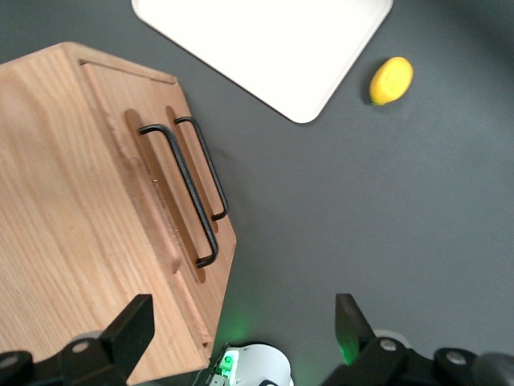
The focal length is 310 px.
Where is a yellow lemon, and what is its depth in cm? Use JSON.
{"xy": [391, 80], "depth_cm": 51.9}
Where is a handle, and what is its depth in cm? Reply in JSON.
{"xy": [202, 261], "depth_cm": 36.3}
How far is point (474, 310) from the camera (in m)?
0.679
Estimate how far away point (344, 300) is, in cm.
12.8
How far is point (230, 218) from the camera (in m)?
0.640
